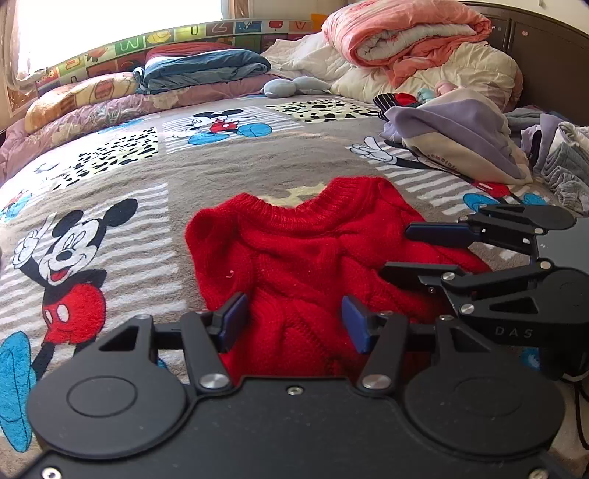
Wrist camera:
Q: Camera distance of the point at <408, 156>?
(A) 66.9 cm
(B) 44.4 cm
A: B
Q: Depth estimate for the Mickey Mouse blanket seen at <122, 192>, please.
(A) 35.7 cm
(B) 14.8 cm
(C) 23.0 cm
A: A
Q: Next: the point at <455, 206> or the point at <431, 245>, which is closer to the camera?
(A) the point at <431, 245>
(B) the point at <455, 206>
A: A
Q: The pink duvet seen at <409, 37> or the red knitted sweater seen at <306, 254>, farther from camera?
(A) the red knitted sweater
(B) the pink duvet
A: B
Q: Of the point at <457, 290> and the point at <110, 226>, which sits deeper in the scene?
(A) the point at <457, 290>
(B) the point at <110, 226>
A: B
Q: Say which is nearer to the lens: the point at <244, 229> or the point at <216, 356>.
(A) the point at <216, 356>
(B) the point at <244, 229>
A: A
Q: Distance between the point at <455, 206> and the pink duvet seen at <409, 37> please
(A) 72.4 cm
(B) 35.0 cm
(C) 149.8 cm
A: A
